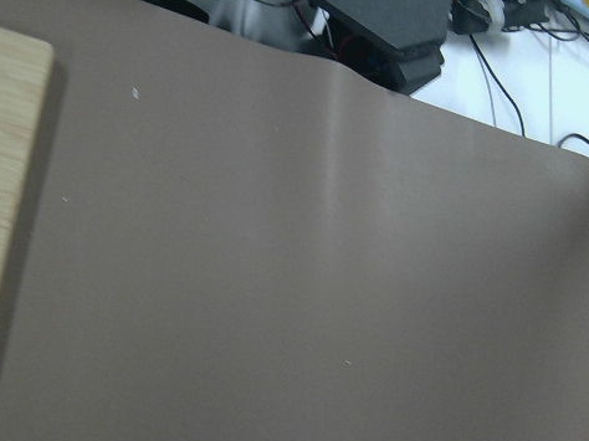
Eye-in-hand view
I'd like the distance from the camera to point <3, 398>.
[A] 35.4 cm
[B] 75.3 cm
[A]
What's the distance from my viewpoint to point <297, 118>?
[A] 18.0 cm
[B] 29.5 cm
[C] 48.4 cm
[C]
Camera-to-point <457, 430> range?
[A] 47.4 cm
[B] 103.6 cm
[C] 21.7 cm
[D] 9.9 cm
[A]
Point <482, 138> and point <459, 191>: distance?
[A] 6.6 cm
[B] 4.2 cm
[A]
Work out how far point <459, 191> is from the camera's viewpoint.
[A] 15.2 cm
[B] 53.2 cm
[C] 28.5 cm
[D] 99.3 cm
[B]
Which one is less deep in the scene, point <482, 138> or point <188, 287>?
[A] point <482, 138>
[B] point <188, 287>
[B]
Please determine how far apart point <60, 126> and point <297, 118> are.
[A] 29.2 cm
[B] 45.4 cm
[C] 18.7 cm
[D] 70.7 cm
[C]
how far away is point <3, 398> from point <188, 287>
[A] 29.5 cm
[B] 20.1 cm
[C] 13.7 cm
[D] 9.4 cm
[C]
